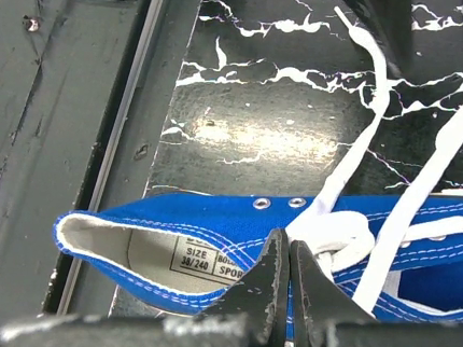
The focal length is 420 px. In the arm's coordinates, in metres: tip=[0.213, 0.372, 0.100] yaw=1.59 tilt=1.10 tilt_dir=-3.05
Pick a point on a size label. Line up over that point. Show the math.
Size label: at (196, 259)
Going straight down, the gripper lands at: (290, 249)
Error right in the image ≈ -0.064 m
Error up in the image ≈ 0.003 m
Image right, in the arm's axes = (cos(yaw), sin(yaw)) = (cos(1.59), sin(1.59)) = (-0.019, 1.000)
Image up, in the arm's axes = (-sin(yaw), cos(yaw)) = (-1.000, -0.019)
Move = error right * image right + error up * image up = -0.064 * (-0.019, 1.000) + 0.003 * (-1.000, -0.019) = (-0.002, -0.064) m
New position = tip + move = (0.213, 0.372) + (-0.002, -0.064) = (0.211, 0.308) m
Distance to move = sqrt((-0.002)^2 + (-0.064)^2) = 0.064 m
Lined up before the move (within 0.02 m)? 0.064 >= 0.02, so no
